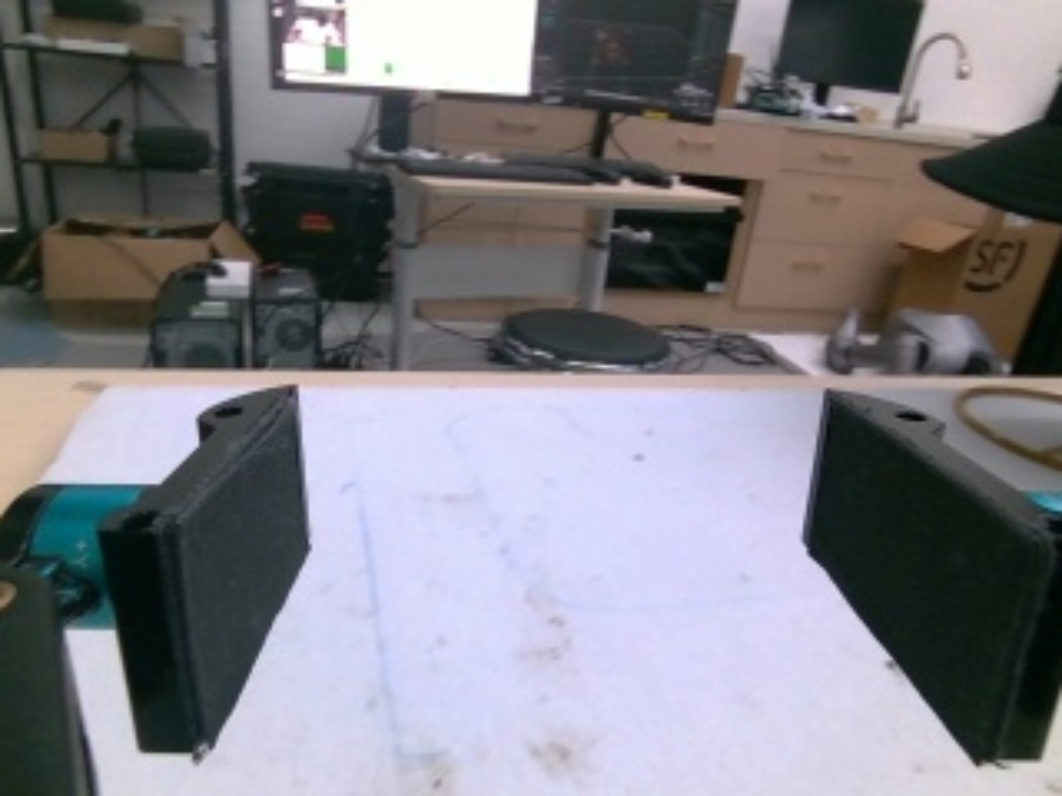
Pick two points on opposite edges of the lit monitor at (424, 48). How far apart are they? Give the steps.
True size ≈ 60.3 cm
Edges: (270, 48), (532, 48)
Size in the image = 532 - 270 = 262 px
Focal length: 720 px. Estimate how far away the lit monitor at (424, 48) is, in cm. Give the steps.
Depth = focal length × true size / size in the image = 720 × 60.3 / 262 = 165.7 cm
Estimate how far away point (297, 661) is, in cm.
21.8
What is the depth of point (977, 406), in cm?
49.2
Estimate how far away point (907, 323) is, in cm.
255.6
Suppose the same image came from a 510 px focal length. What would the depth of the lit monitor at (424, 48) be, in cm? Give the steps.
Depth = focal length × true size / size in the image = 510 × 60.3 / 262 = 117.4 cm
